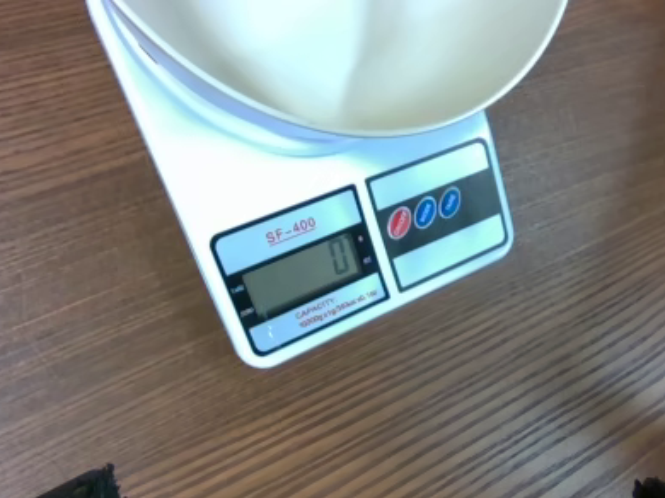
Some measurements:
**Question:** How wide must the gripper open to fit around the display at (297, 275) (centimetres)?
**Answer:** 2.0 cm.

